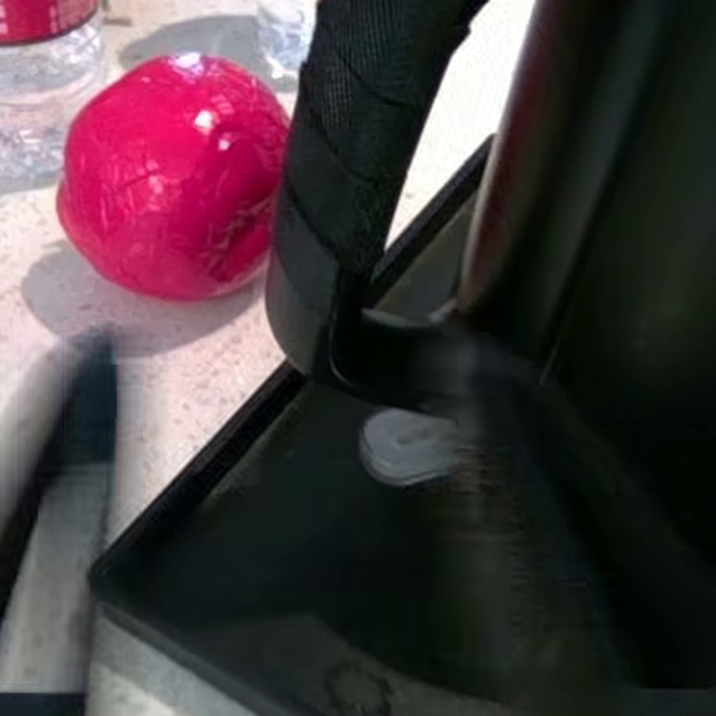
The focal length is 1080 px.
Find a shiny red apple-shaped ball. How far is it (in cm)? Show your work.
Position in the image: (184, 127)
Edges: (150, 294), (192, 54)
Size in pixels = sqrt((192 - 150)**2 + (294 - 54)**2) = 244 px
Actual size ~ 7.6 cm
Distance from the camera = focal length * actual size / size in pixels = 1080 * 7.6 / 244 = 33.6 cm
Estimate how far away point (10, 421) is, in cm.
33.4
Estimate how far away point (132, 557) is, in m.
0.284
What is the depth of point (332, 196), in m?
0.209
